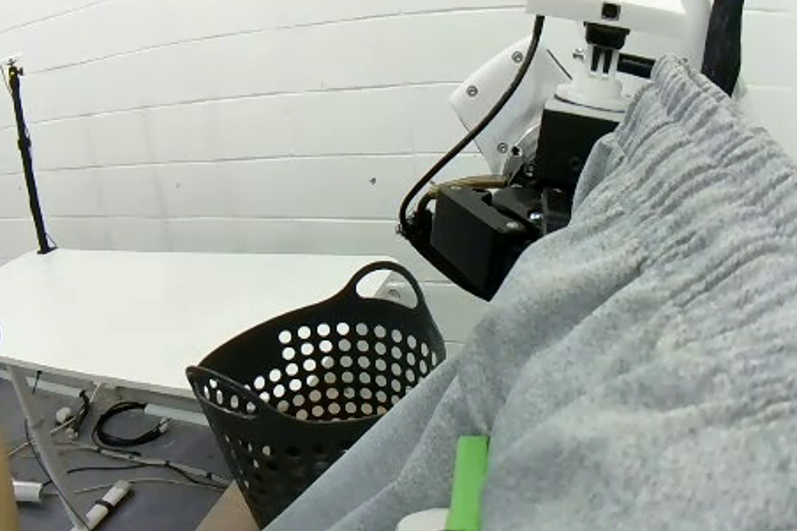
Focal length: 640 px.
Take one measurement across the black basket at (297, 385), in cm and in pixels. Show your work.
Actual span ~ 24.5 cm
Edge pixels: (220, 447), (438, 330)
Span in pixels = sqrt((438 - 220)**2 + (447 - 330)**2) = 247 px
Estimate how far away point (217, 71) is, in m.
1.832
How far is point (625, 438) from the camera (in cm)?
8.3
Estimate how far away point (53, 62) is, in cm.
197.6
